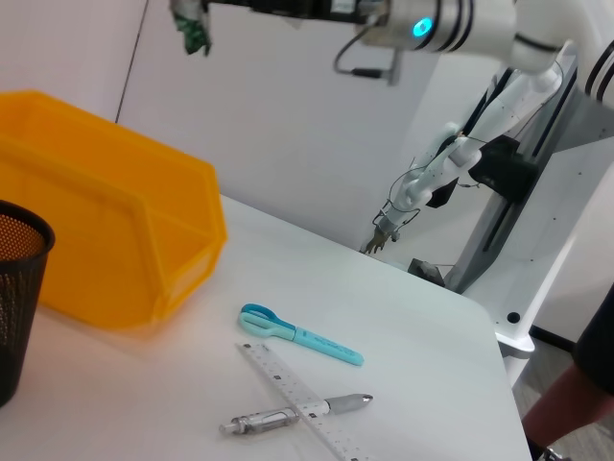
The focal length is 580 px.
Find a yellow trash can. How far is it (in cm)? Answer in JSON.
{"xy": [125, 241], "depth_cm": 41.5}
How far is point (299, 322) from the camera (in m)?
0.588
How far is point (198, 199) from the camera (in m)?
0.533
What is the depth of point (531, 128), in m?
2.096
